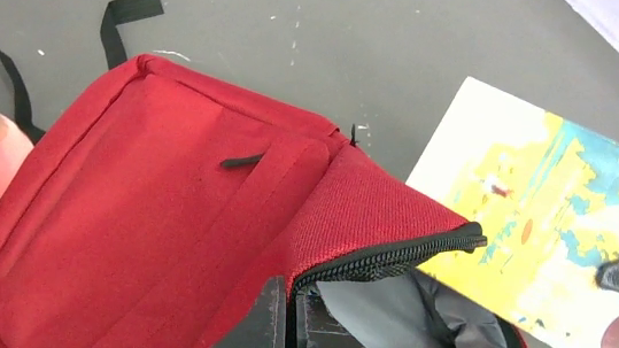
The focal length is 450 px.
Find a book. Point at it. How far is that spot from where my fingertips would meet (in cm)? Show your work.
Where the fingertips would meet: at (293, 289), depth: about 14.9 cm
Book: at (558, 195), depth: about 27.9 cm
Ahead = object depth - fingertip depth = 27.9 - 14.9 = 13.0 cm
Right of the fingertips: about 16.7 cm
Down from the fingertips: about -4.2 cm
Distance = sqrt(ahead^2 + right^2 + down^2) = sqrt(13.0^2 + 16.7^2 + (-4.2)^2) = 21.6 cm
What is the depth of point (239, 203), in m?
0.397
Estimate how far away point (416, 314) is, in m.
0.418
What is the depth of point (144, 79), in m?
0.397
